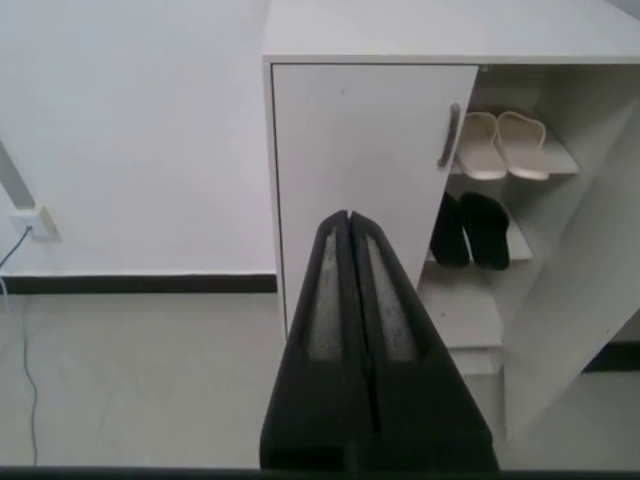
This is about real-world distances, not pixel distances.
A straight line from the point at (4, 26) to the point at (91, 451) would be 91.2 cm long.
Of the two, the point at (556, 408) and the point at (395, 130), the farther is the point at (556, 408).
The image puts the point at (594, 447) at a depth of 108.4 cm.
